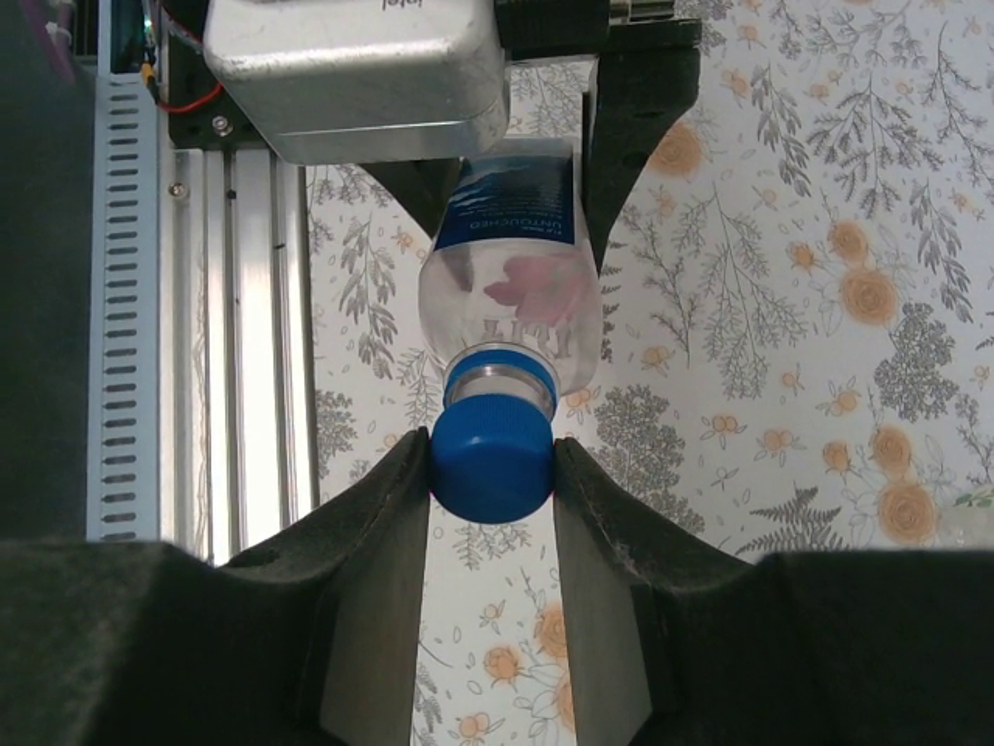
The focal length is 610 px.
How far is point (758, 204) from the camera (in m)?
0.431
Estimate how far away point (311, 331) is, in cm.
38.7
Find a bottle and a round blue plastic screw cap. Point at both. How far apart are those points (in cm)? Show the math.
Bottle: at (508, 288), depth ≈ 16.6 cm
Round blue plastic screw cap: at (491, 439), depth ≈ 13.1 cm
Offset across the image ≈ 3.7 cm
Depth offset = 16.6 - 13.1 = 3.5 cm
Straight-line distance = sqrt(offset across the image^2 + depth offset^2) = sqrt(3.7^2 + 3.5^2) = 5.1 cm
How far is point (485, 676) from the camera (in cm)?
35.3
